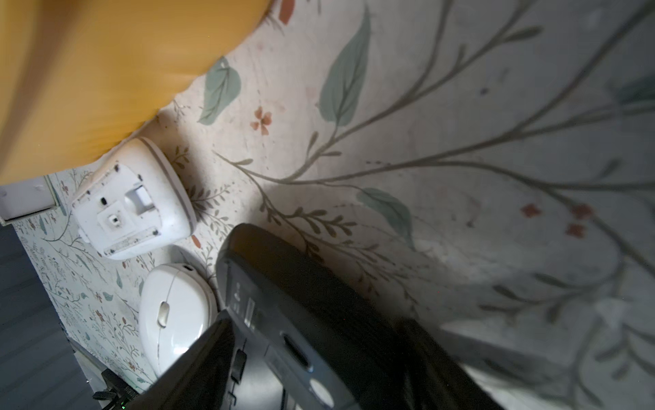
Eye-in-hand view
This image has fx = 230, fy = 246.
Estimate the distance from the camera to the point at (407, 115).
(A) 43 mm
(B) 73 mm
(B) 73 mm

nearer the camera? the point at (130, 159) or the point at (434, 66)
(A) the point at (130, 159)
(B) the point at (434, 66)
(B) the point at (434, 66)

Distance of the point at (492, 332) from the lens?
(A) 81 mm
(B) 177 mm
(A) 81 mm

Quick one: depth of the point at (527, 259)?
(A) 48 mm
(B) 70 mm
(B) 70 mm

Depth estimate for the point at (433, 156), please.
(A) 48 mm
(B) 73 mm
(B) 73 mm

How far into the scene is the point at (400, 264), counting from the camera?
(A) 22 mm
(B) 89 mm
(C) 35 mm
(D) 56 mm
(B) 89 mm

